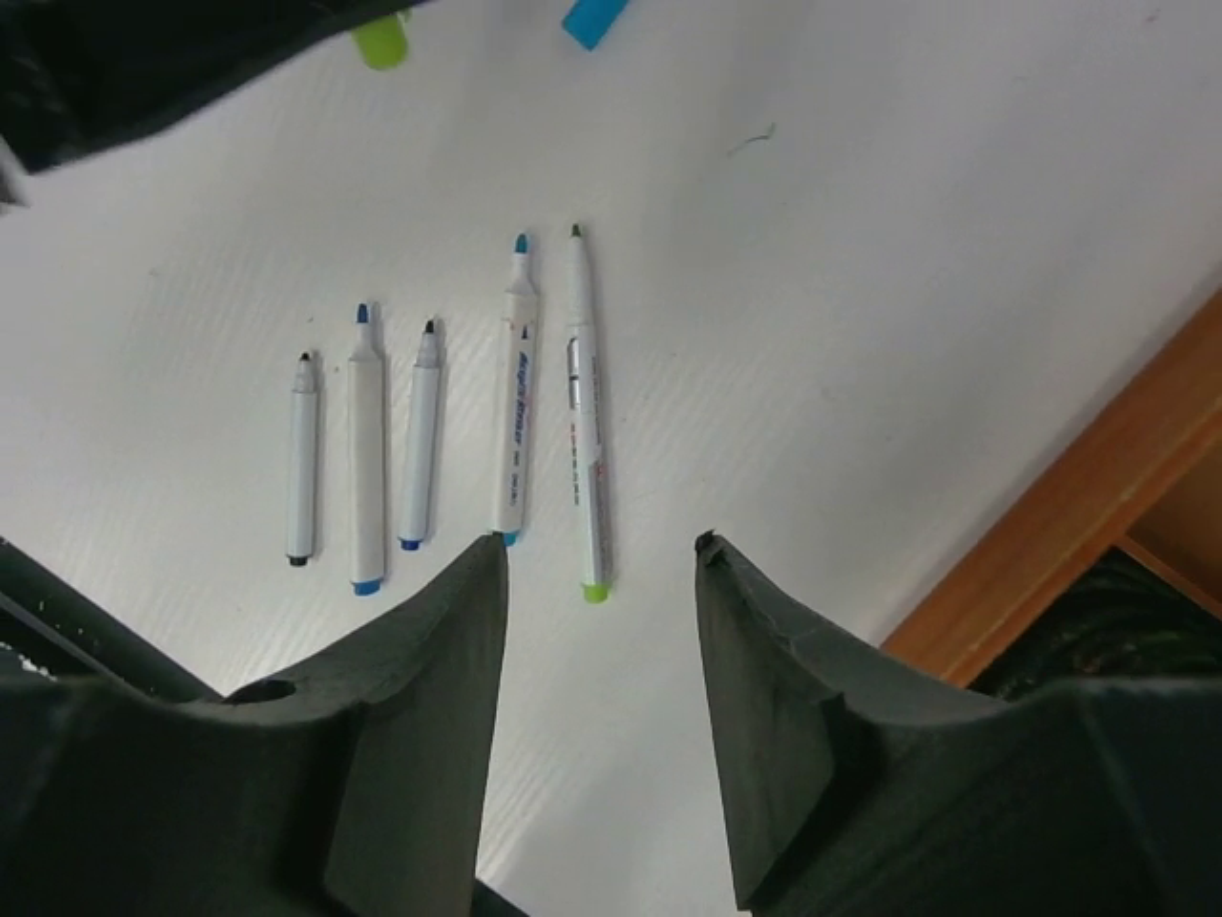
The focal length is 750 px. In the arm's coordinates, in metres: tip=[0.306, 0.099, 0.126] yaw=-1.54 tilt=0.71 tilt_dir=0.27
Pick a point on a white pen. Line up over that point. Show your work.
White pen: pixel (426, 373)
Going straight down, the gripper lands at: (672, 443)
Gap right in the picture: about -0.088 m
Gap up in the picture: about 0.024 m
Picture right, in the arm's axes = (cos(yaw), sin(yaw)) = (cos(-1.54), sin(-1.54)) = (0.031, -1.000)
Picture up, in the arm's axes = (-sin(yaw), cos(yaw)) = (1.000, 0.031)
Move = gap right * picture right + gap up * picture up = -0.088 * (0.031, -1.000) + 0.024 * (1.000, 0.031) = (0.021, 0.089) m
New position = tip + move = (0.306, 0.099) + (0.021, 0.089) = (0.327, 0.188) m
Length of the move = sqrt(0.021^2 + 0.089^2) = 0.091 m
Lined up before the move (within 0.02 m)? 0.091 >= 0.02, so no
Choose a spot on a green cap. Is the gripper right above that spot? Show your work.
Green cap: pixel (392, 42)
Going straight down, the gripper lands at: (672, 443)
Gap right in the picture: about -0.060 m
Gap up in the picture: about 0.109 m
Picture right, in the arm's axes = (cos(yaw), sin(yaw)) = (cos(-1.54), sin(-1.54)) = (0.031, -1.000)
Picture up, in the arm's axes = (-sin(yaw), cos(yaw)) = (1.000, 0.031)
Move = gap right * picture right + gap up * picture up = -0.060 * (0.031, -1.000) + 0.109 * (1.000, 0.031) = (0.107, 0.063) m
New position = tip + move = (0.306, 0.099) + (0.107, 0.063) = (0.413, 0.162) m
Length of the move = sqrt(0.107^2 + 0.063^2) = 0.124 m
Lined up (within 0.02 m)? 0.124 >= 0.02, so no
